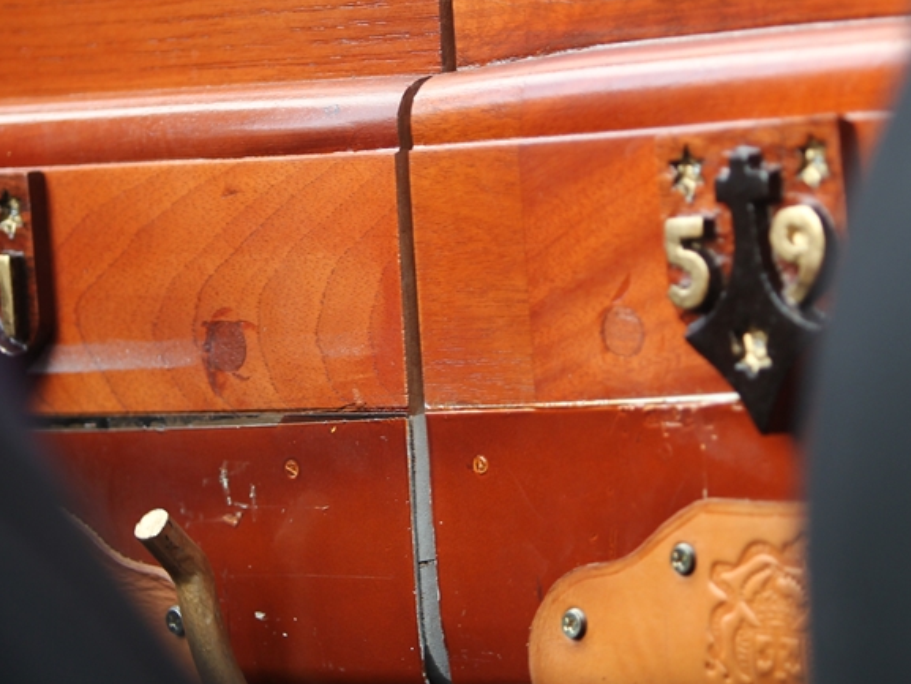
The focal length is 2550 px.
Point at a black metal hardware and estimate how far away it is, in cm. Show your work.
Pixel: (757, 300)
Opposite edges: (747, 146), (766, 430)
Span in the image = sqrt((766 - 747)^2 + (430 - 146)^2) = 285 px
True span ≈ 14.0 cm
Depth = focal length * true span / span in the image = 2550 * 14.0 / 285 = 125.3 cm
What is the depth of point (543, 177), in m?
1.323
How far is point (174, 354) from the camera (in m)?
1.419
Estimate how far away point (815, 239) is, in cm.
123.5
